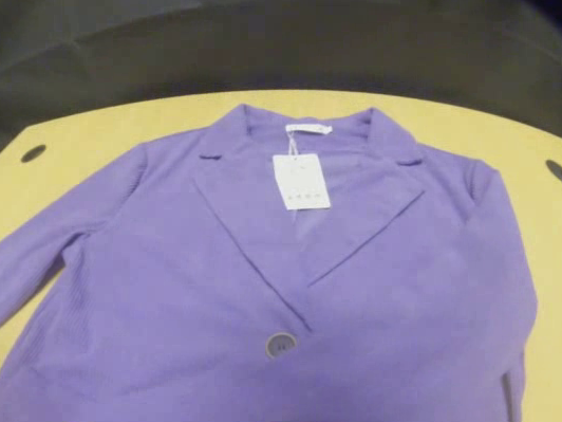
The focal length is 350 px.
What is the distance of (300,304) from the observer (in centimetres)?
22.3

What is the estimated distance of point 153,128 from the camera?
45.1 centimetres

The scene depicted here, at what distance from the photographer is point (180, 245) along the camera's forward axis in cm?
26.1

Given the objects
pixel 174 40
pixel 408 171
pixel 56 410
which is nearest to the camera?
pixel 56 410

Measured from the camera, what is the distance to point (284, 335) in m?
0.204

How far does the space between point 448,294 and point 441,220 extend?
84 millimetres

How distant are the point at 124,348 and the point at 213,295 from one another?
2.97 inches

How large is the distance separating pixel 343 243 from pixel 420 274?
6.8cm

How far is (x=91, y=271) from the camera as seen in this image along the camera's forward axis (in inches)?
9.72

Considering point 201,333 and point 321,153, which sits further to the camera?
point 321,153

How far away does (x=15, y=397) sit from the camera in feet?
0.485

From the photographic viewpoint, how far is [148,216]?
0.967 ft

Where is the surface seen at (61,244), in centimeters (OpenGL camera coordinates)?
(-20.5, -3.0, -27.2)

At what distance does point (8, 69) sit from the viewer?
1.664ft

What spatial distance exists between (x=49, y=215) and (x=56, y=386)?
22.3cm

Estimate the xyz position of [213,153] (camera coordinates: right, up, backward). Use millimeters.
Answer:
(-68, 71, -361)

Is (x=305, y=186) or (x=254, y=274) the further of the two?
(x=305, y=186)
